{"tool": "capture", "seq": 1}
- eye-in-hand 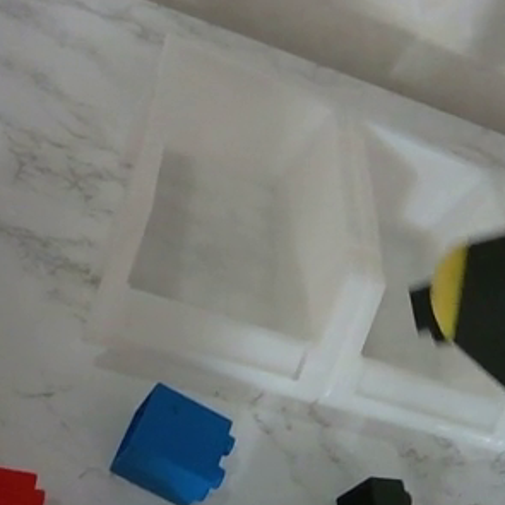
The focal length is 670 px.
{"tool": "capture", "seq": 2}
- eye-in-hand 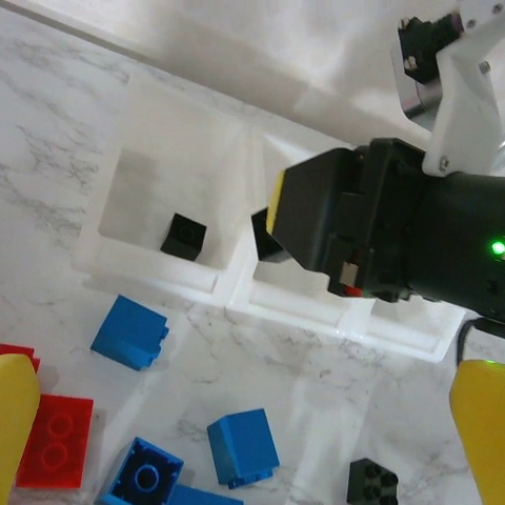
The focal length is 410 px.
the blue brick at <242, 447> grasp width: 4.3 cm
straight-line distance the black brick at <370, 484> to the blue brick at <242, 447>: 11.5 cm
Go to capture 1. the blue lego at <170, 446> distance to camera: 27.8 cm
